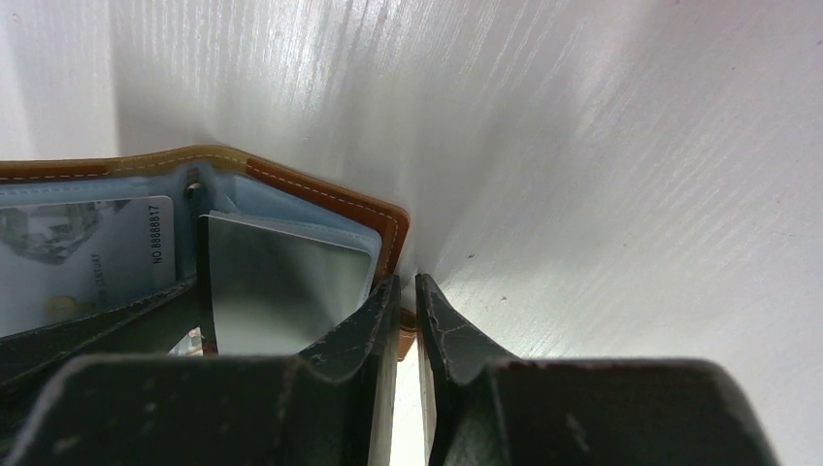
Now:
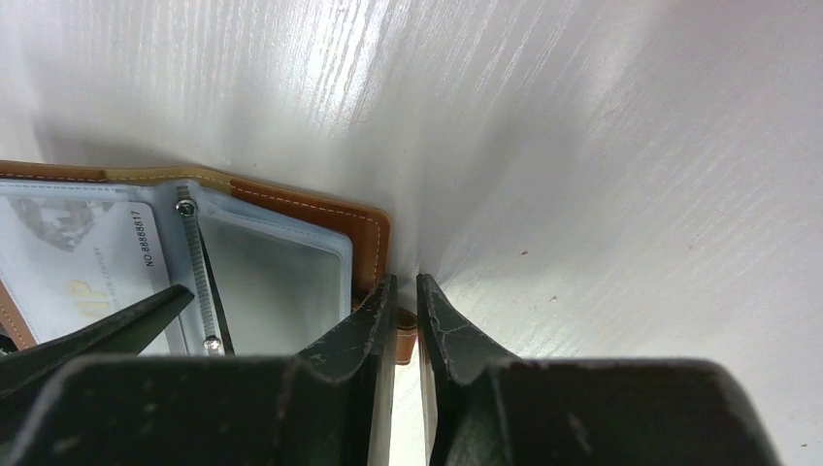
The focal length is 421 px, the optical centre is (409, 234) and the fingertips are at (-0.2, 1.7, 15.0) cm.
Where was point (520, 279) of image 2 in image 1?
[515, 275]
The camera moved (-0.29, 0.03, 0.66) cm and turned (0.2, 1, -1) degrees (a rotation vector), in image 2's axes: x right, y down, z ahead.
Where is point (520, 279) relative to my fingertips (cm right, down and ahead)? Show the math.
Same point in image 1: (515, 275)
Lens distortion: small
Without the rotation = (515, 275) rotated by (-0.2, -1, 1) degrees = (507, 278)
Parallax in x = 507 - 520 = -13 px
Pixels from centre = 507 - 409 = 98 px
Depth = (focal length * move right - pixels from centre * move ahead) / parallax = (421 * (-0.29) - 98 * 0.66) / (-13) = (-122.09 - 64.68) / (-13) = -186.77 / (-13) = 14.4 cm
Right of the camera = (x - centre x) * depth / focal length = (520 - 409) * 14.4 / 421 = 3.8 cm
Down from the camera = (y - centre y) * depth / focal length = (279 - 234) * 14.4 / 421 = 1.5 cm
From the fingertips = (right, down, depth) - fingertips = (3.8, 1.5, 14.4) - (-0.2, 1.7, 15.0) = (4.0, -0.2, -0.6) cm
Is that point where the fingertips would close? maybe
